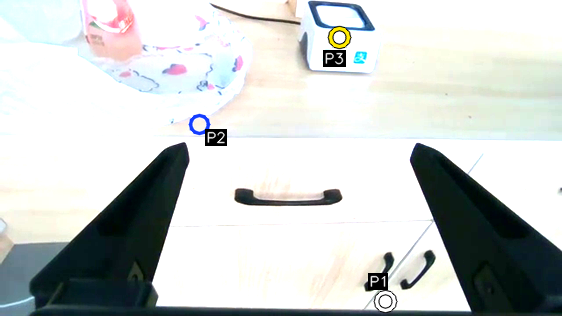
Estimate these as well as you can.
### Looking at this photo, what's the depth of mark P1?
~61.7 centimeters

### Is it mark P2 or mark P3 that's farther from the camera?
mark P3

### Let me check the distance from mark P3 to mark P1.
~54.2 centimeters

